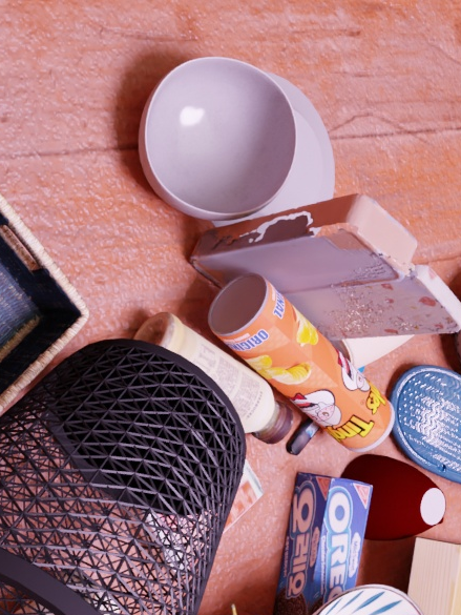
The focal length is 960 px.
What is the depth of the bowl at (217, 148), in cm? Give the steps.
Opposite edges: (217, 57), (217, 219)
Actual size across the line of sight ≈ 13.7 cm
Size in the image = 219 - 57 = 162 px
Depth = focal length * actual size / size in the image = 960 * 13.7 / 162 = 81.2 cm
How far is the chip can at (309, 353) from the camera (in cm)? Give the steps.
Opposite edges: (221, 289), (382, 441)
Actual size across the line of sight ≈ 19.8 cm
Size in the image = sqrt((382 - 221)^2 + (441 - 289)^2) = 221 px
Depth = focal length * actual size / size in the image = 960 * 19.8 / 221 = 86.0 cm
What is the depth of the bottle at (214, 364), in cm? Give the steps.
Opposite edges: (149, 317), (288, 434)
Actual size across the line of sight ≈ 15.8 cm
Size in the image = sqrt((288 - 149)^2 + (434 - 317)^2) = 182 px
Depth = focal length * actual size / size in the image = 960 * 15.8 / 182 = 83.3 cm
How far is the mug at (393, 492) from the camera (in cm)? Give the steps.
Opposite edges: (341, 474), (443, 517)
Actual size across the line of sight ≈ 11.0 cm
Size in the image = sqrt((443 - 341)^2 + (517 - 474)^2) = 111 px
Depth = focal length * actual size / size in the image = 960 * 11.0 / 111 = 95.1 cm
